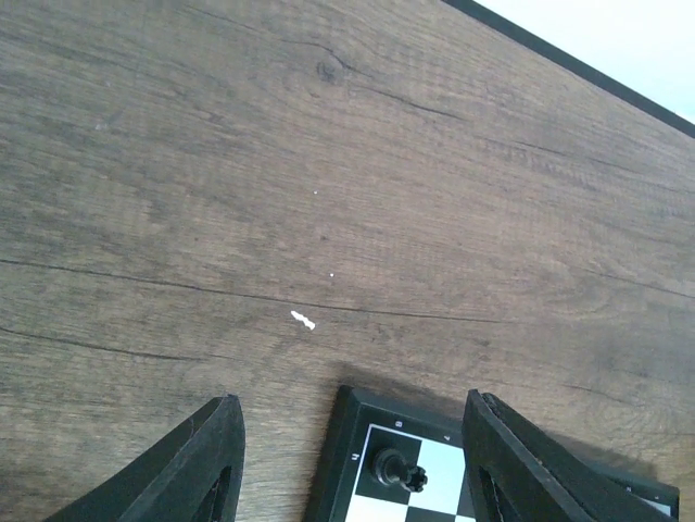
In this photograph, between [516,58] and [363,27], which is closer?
[363,27]

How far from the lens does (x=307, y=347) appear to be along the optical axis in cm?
21.9

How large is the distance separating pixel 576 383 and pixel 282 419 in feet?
0.71

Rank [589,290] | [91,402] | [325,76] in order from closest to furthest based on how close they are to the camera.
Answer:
[91,402] → [325,76] → [589,290]

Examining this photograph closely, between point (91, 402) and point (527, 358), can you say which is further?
point (527, 358)

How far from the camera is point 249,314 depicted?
0.21 meters

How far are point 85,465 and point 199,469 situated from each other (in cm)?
13.8

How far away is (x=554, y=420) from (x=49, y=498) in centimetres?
28.4

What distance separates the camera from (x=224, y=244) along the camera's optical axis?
0.21m

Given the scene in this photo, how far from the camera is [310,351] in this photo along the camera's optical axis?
0.718 ft

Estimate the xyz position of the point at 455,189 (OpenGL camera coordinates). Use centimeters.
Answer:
(6.8, 4.9, -27.9)

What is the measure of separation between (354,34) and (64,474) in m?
0.27

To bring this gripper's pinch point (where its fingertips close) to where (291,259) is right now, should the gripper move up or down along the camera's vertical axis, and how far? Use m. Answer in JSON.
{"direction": "up", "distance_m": 0.037}

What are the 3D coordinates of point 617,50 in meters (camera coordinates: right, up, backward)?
(0.237, 0.191, -0.376)

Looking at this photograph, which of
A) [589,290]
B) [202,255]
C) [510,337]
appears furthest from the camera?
[589,290]

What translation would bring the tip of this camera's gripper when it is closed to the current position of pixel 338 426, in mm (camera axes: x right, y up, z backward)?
(-7, -45, -113)

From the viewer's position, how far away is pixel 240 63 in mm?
226

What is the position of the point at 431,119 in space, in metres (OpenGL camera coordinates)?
(0.053, 0.096, -0.280)

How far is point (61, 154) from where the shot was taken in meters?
0.18

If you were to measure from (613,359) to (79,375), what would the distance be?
34.9 cm

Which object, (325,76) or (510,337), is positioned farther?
(510,337)

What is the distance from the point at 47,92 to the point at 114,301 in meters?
0.10

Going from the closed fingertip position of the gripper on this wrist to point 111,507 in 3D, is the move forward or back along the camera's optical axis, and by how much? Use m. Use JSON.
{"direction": "back", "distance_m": 0.043}

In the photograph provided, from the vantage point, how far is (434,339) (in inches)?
10.00

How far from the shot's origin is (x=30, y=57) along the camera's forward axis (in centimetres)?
18.3

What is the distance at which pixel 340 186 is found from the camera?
0.792 feet

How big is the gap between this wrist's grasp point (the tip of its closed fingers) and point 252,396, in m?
0.12
